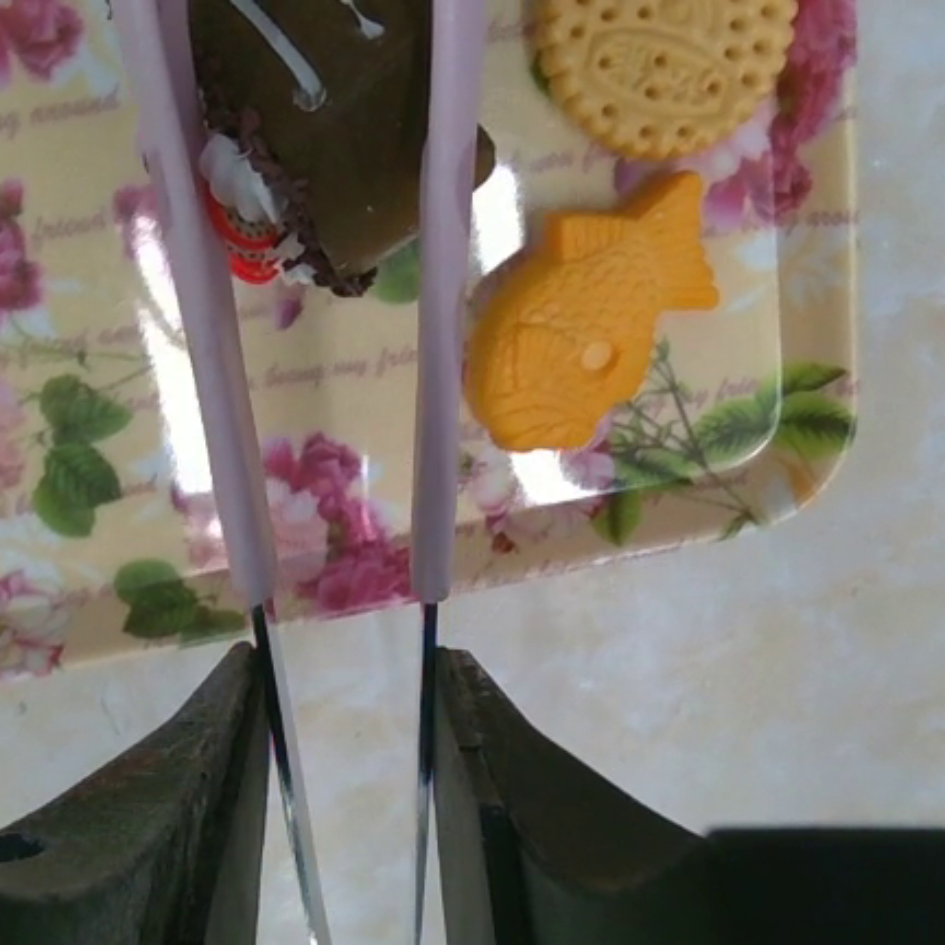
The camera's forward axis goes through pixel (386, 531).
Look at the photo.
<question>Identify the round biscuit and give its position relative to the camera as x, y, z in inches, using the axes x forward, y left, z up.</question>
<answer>6.9, -2.0, 3.4</answer>
